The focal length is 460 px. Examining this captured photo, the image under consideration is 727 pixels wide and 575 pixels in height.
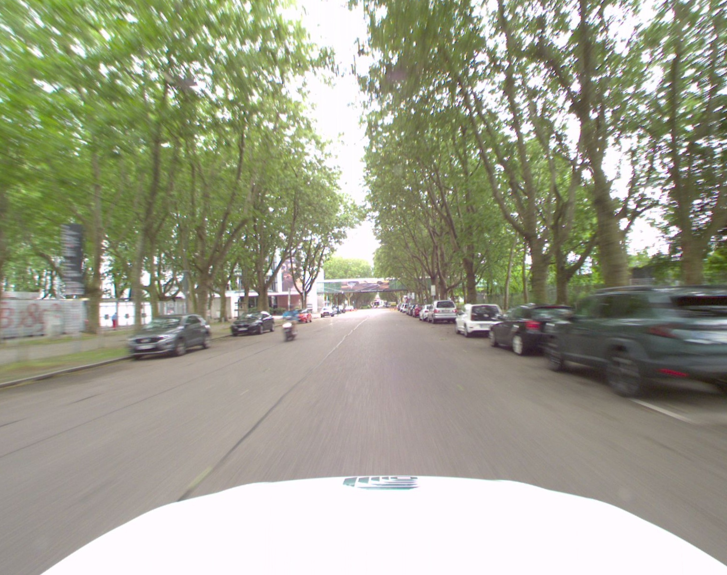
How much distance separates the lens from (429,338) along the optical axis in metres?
18.8

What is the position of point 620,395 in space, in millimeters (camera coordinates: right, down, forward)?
(3929, 1637, 6846)

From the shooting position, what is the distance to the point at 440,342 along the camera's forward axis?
1658 centimetres

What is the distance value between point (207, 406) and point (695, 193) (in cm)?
2319

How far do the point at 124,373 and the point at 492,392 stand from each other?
996cm

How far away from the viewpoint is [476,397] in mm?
7081

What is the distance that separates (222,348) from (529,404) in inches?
579

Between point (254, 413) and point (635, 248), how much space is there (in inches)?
1570

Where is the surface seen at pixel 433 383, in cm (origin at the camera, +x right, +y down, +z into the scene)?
(129, 173, 825)

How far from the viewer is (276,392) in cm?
805

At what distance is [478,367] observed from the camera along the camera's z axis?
10255 millimetres

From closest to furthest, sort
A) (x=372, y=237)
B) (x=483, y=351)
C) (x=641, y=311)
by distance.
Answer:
(x=641, y=311) → (x=483, y=351) → (x=372, y=237)

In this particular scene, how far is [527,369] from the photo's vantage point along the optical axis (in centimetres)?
968

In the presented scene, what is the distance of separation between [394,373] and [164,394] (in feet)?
15.0

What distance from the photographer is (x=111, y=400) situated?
8426 mm

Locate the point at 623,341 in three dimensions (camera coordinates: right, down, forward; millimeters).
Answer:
(3974, 829, 6885)

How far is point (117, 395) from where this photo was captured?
8.74 meters

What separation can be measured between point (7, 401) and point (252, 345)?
10214 millimetres

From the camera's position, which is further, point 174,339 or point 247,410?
point 174,339

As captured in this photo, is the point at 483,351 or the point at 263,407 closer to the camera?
the point at 263,407

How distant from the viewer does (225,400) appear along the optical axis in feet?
25.2

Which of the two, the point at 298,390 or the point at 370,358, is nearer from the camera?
the point at 298,390

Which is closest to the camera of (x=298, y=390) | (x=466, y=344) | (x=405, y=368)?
(x=298, y=390)
